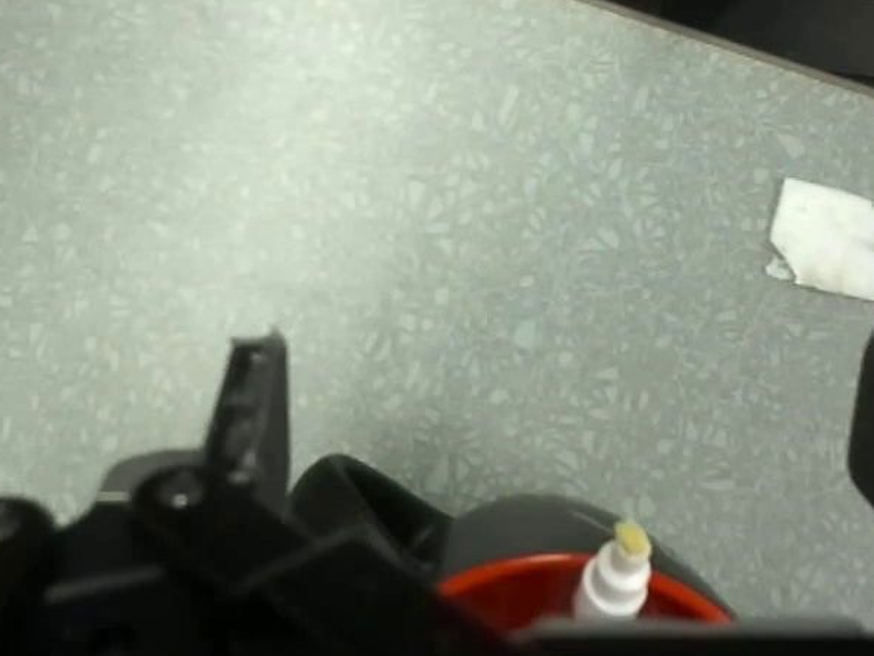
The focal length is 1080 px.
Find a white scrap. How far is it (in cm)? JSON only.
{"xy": [854, 247], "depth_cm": 27.1}
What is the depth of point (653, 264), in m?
0.280
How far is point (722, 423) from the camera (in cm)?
27.8
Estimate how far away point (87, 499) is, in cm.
30.2
